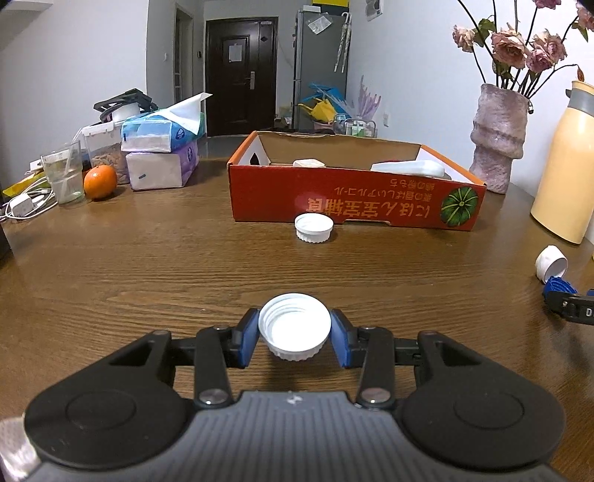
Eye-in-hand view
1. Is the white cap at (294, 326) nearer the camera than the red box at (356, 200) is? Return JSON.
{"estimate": true}
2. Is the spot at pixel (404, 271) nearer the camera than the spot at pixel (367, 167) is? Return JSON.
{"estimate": true}
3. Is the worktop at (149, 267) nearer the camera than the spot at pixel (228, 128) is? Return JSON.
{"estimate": true}
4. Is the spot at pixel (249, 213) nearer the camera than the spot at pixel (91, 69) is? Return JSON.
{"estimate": true}
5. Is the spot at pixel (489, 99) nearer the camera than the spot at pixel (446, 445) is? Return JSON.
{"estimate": false}
